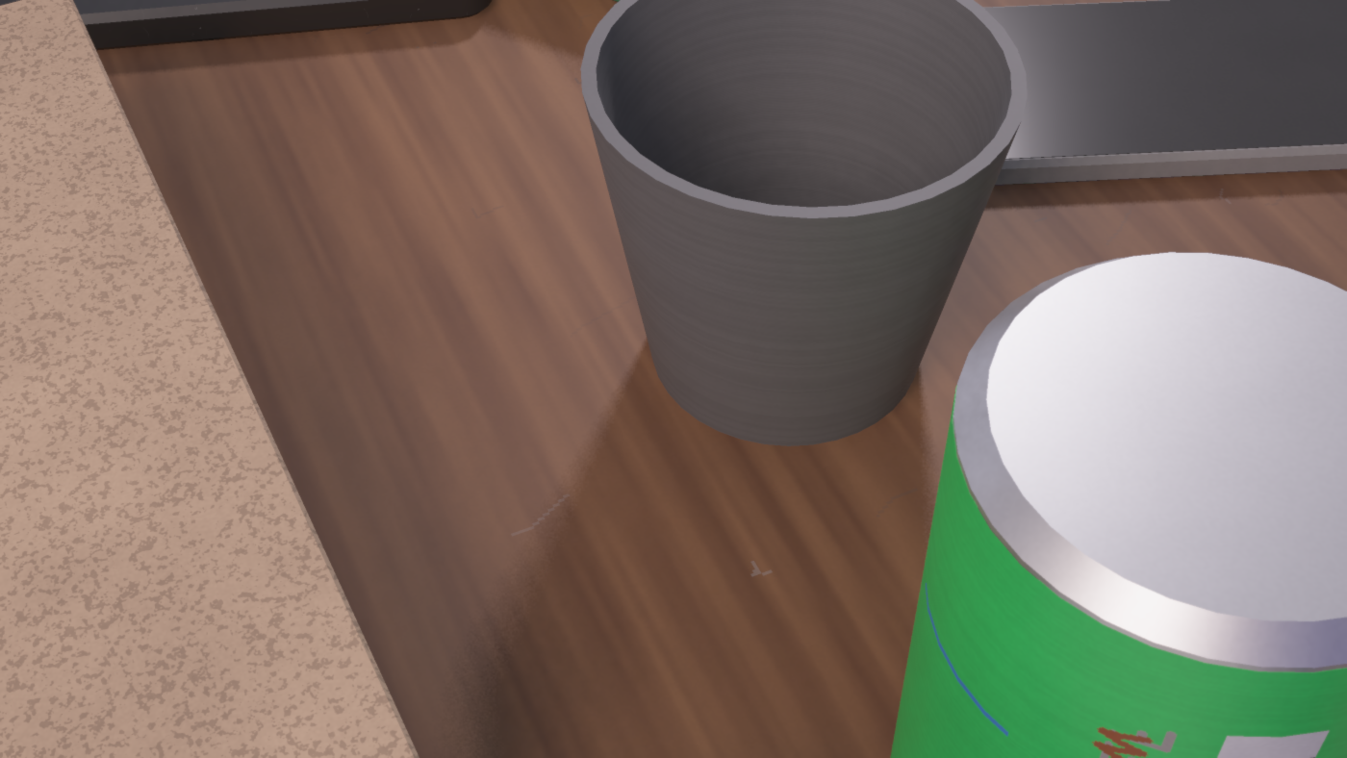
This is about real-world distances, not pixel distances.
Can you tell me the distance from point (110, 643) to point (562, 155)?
0.204m

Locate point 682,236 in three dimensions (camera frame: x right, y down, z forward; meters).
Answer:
(0.002, -0.027, 0.321)

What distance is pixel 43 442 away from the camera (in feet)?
0.988

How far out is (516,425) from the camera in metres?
0.375

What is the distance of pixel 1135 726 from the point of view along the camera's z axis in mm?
222

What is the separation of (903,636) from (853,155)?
11.4 centimetres

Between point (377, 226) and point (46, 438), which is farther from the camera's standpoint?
point (377, 226)

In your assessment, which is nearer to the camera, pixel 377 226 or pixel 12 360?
pixel 12 360

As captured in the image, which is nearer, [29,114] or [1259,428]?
[1259,428]

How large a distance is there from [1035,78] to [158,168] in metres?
0.229

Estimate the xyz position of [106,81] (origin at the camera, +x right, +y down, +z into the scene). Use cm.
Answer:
(-12.5, -6.5, 37.3)

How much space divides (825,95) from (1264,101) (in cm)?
13.3

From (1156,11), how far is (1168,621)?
0.300m

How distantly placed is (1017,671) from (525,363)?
0.181 m

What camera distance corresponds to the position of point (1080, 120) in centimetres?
43.5

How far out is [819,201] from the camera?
397 millimetres

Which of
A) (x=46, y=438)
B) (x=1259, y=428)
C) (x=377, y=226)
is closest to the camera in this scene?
(x=1259, y=428)

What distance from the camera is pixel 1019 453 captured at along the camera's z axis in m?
0.224

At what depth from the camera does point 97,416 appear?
30.5cm

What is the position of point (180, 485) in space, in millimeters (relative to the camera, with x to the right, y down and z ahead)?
(-85, 18, 294)

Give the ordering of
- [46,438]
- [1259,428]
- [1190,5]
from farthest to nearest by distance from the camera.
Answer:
1. [1190,5]
2. [46,438]
3. [1259,428]

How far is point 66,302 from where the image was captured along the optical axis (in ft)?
1.067

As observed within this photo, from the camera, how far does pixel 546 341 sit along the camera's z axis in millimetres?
392
